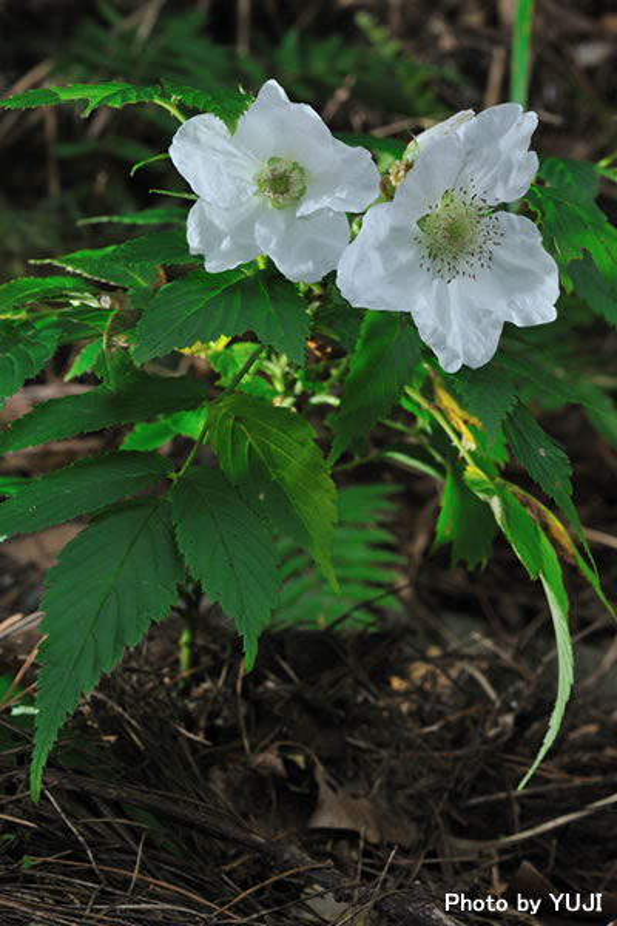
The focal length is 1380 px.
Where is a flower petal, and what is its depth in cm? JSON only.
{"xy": [520, 275], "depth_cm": 22.7}
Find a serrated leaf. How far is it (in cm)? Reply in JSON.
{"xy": [536, 568], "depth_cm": 22.5}
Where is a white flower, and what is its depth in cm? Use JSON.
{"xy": [458, 239], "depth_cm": 22.7}
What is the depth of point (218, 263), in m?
0.223
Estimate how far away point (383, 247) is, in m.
0.220
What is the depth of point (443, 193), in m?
0.225
